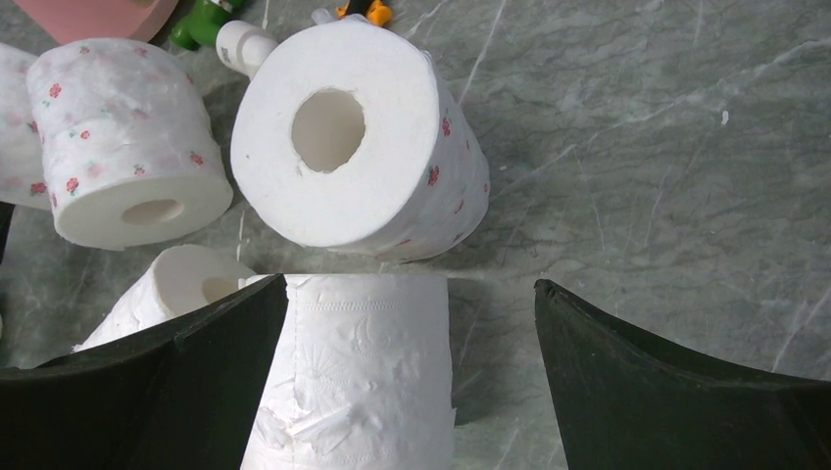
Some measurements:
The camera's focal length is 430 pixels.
What vertical direction in the picture is the plain embossed roll seen at (356, 413) from the rose-dotted paper towel roll seen at (139, 188), up or down?
Answer: down
The rose-dotted paper towel roll seen at (139, 188) is where the plain embossed roll seen at (356, 413) needs to go. Does it have to move closer to the camera or farther from the camera?
Answer: farther
Is the tool center point of the end effector to the left of the plain embossed roll seen at (356, 413)?
Answer: No.
